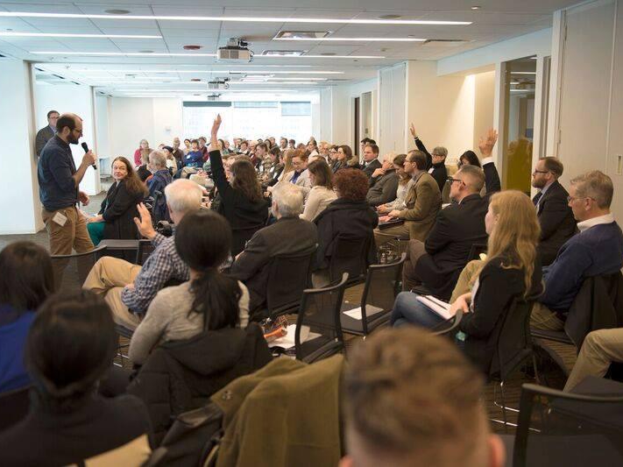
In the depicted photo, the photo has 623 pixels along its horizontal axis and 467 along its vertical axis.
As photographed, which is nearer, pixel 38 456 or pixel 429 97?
pixel 38 456

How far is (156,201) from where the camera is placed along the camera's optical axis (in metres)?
6.59

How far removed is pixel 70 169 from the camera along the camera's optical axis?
6.17m

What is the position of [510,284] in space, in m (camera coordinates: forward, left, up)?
(2.92, -0.95, -0.24)

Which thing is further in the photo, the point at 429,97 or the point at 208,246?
the point at 429,97

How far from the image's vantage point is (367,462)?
0.71 metres

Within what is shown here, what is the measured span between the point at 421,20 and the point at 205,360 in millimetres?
6546

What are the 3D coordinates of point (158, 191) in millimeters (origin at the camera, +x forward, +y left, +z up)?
(6895, 1727, 474)

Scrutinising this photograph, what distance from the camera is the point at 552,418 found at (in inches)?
75.0

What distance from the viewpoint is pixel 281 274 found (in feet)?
12.1

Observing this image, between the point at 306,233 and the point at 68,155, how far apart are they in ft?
11.1

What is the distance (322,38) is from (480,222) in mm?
5283

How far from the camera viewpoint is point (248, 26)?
7.81 meters

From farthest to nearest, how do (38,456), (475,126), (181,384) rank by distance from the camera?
(475,126)
(181,384)
(38,456)

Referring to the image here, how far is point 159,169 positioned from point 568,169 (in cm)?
476

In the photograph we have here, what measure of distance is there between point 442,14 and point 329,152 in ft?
18.5

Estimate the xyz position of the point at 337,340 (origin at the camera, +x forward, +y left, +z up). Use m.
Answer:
(3.31, -0.14, -0.58)

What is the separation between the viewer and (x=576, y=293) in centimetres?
346

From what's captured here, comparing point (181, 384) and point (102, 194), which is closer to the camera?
point (181, 384)

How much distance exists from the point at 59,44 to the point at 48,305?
8.59m

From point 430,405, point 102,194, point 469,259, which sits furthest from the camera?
point 102,194

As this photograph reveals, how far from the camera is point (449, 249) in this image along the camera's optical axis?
446 centimetres

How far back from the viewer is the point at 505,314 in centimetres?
295
